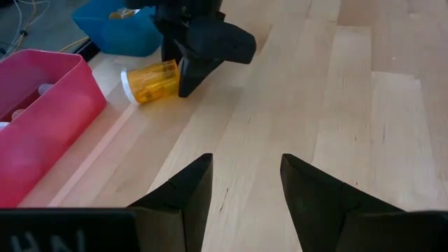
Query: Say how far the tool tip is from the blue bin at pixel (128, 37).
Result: I'd put it at 328 mm.
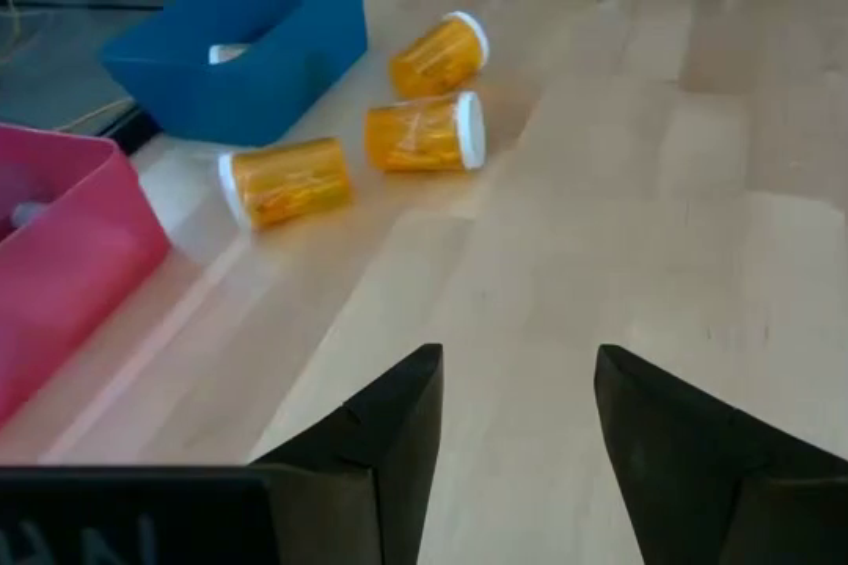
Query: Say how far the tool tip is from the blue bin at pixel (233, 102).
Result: I'd put it at 332 mm.
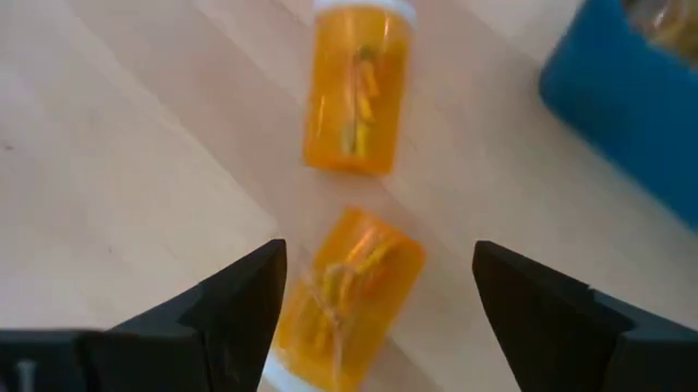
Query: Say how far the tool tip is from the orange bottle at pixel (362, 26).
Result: I'd put it at 91 mm.
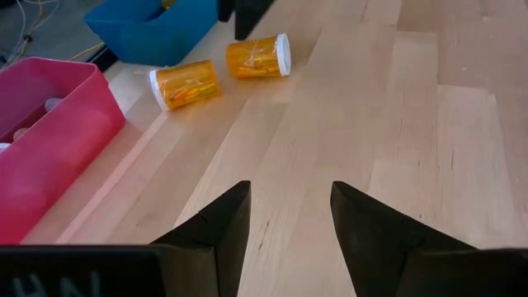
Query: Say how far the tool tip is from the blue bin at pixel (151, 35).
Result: I'd put it at 320 mm.
